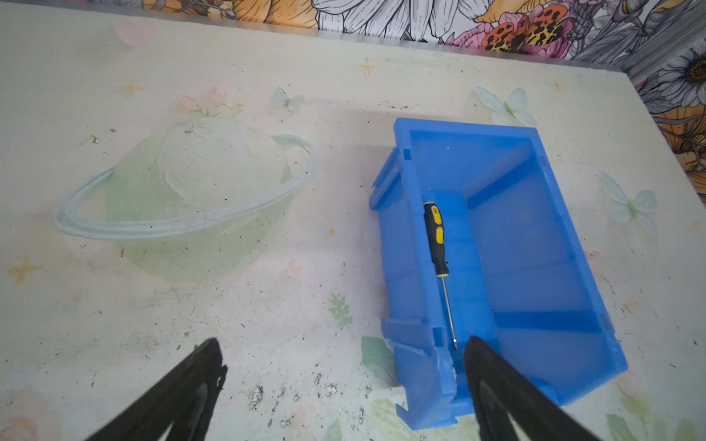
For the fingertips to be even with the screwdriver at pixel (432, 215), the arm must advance 19.9 centimetres.
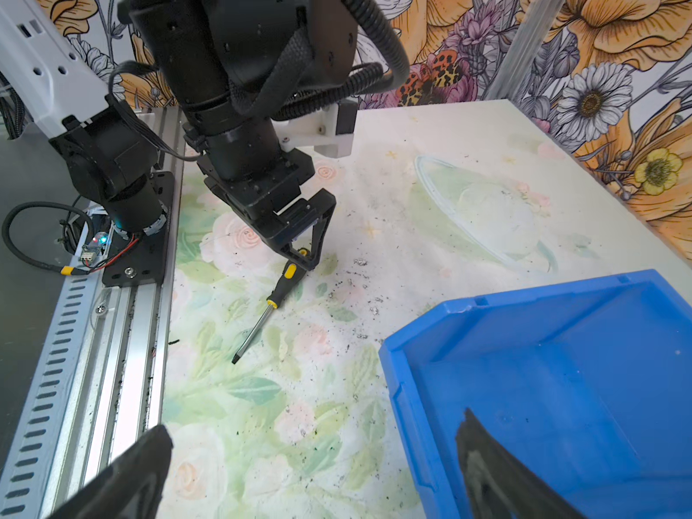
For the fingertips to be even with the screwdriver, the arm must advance 24.2 centimetres.
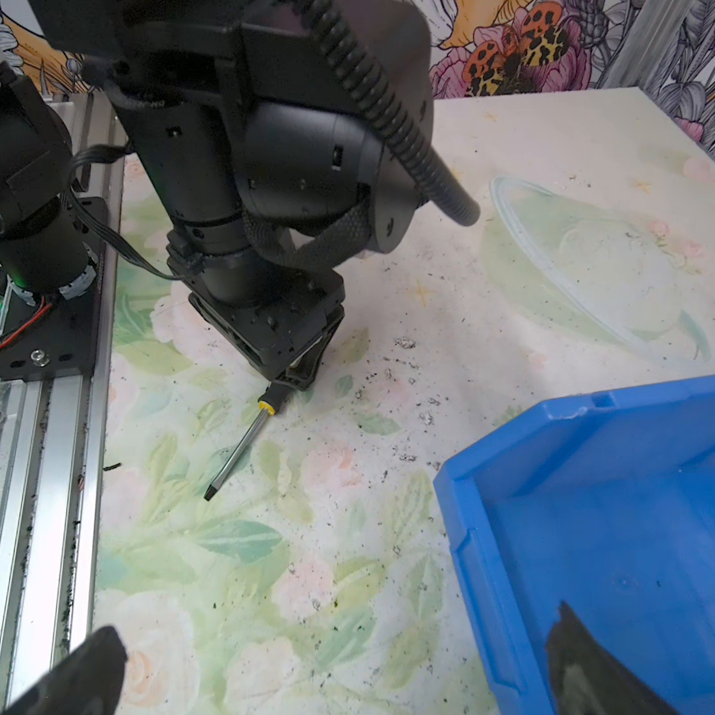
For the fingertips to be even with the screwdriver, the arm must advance 22.2 centimetres.
